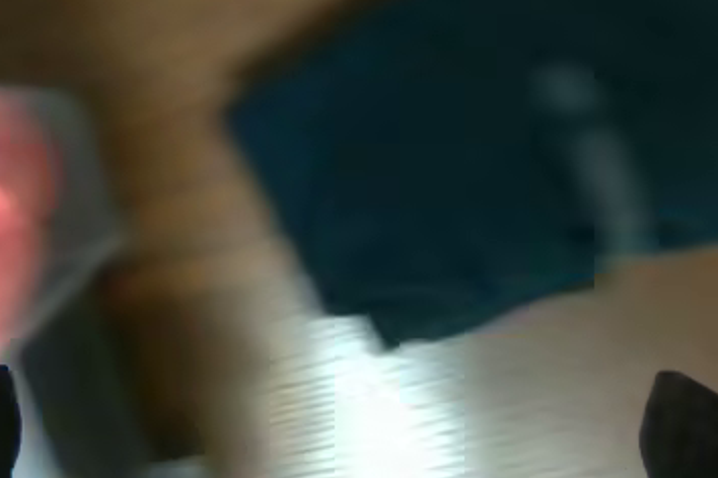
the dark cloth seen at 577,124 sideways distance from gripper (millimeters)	right by 83
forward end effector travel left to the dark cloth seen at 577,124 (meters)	0.140
